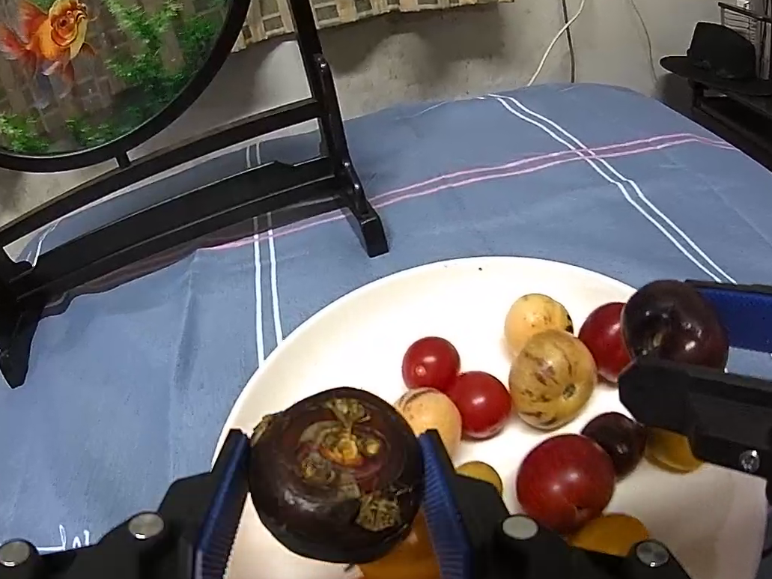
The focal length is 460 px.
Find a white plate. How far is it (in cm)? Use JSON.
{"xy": [331, 326], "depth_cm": 25.4}
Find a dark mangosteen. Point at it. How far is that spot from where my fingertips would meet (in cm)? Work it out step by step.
Where the fingertips would meet: pixel (329, 441), depth ≈ 13.1 cm
Dark mangosteen: pixel (338, 475), depth ≈ 10.0 cm
Ahead = object depth − fingertip depth = 10.0 − 13.1 = -3.1 cm
Right of the fingertips ≈ 0.2 cm
Down from the fingertips ≈ 0.0 cm
Straight-line distance = √(ahead² + right² + down²) = √((-3.1)² + 0.2² + 0.0²) = 3.1 cm
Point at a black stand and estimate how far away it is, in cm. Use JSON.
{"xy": [73, 7], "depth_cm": 24.1}
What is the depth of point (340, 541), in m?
0.096
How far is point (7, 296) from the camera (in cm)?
35.8
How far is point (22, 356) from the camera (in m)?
0.350
